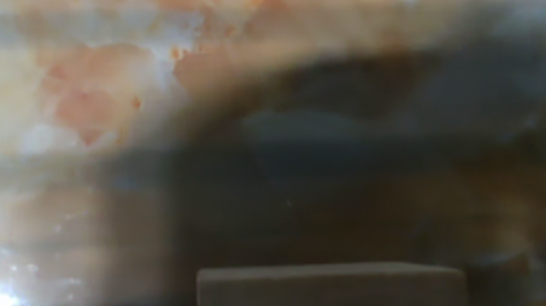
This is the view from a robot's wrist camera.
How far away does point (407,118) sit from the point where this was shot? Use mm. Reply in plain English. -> From the viewpoint of this photo, point (407,118) is 280 mm away.
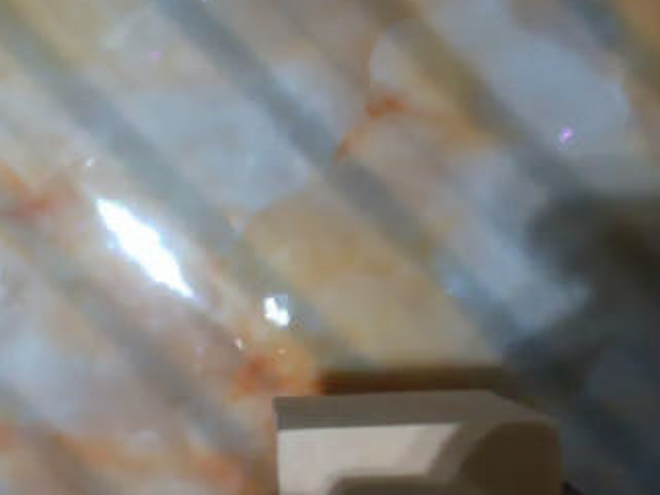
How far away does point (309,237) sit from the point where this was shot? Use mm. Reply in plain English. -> From the viewpoint of this photo, point (309,237) is 303 mm away.
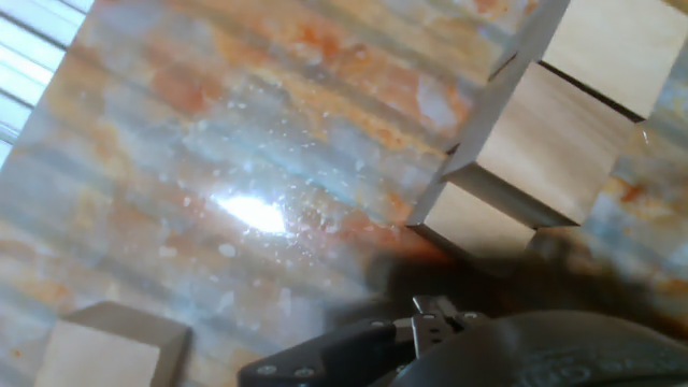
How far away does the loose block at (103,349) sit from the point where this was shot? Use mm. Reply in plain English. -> From the viewpoint of this photo, the loose block at (103,349) is 263 mm away.
